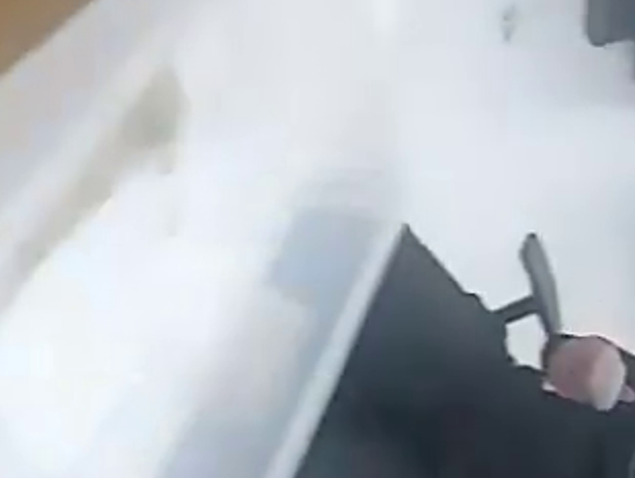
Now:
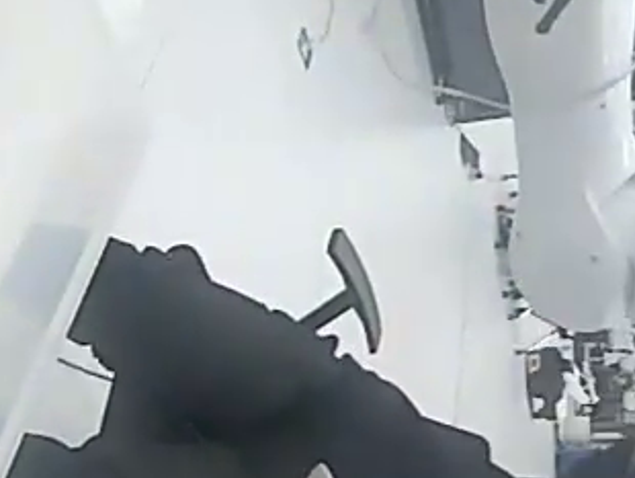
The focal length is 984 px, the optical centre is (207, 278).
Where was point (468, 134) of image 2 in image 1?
out of view
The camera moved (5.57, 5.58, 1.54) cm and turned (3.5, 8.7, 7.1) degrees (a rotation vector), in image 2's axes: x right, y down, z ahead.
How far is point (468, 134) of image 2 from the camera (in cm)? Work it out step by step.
Same point in image 1: out of view, so can't triangulate
Depth ≈ 621.8 cm
